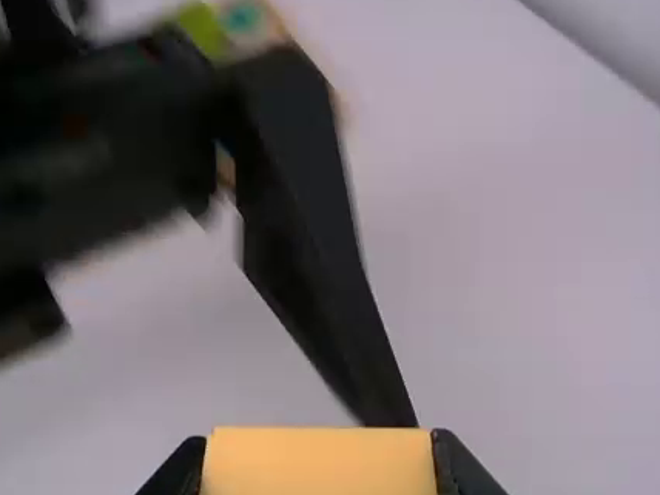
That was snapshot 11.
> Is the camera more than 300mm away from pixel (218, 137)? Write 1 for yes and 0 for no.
0
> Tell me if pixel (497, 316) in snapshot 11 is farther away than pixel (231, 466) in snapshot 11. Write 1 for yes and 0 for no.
1
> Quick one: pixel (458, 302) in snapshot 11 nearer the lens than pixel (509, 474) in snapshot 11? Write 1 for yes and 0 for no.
0
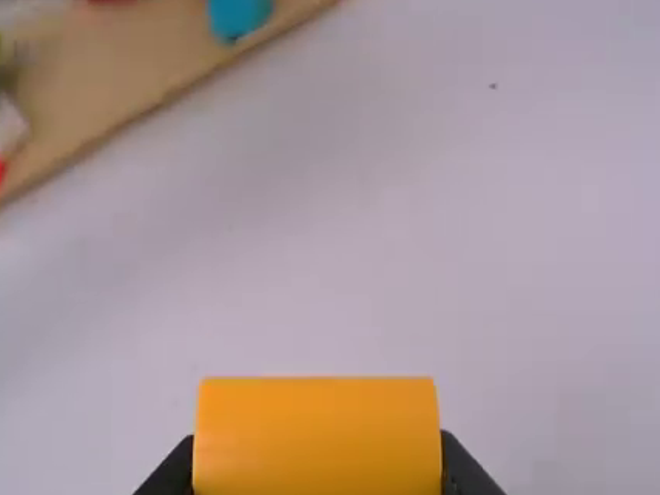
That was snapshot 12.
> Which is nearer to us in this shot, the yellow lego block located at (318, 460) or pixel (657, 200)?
The yellow lego block located at (318, 460)
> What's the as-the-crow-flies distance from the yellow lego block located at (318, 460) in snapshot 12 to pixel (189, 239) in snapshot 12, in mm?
278mm
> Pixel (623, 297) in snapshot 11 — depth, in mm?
360mm
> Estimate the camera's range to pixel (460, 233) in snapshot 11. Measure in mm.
412mm
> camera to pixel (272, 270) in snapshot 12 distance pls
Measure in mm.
317mm
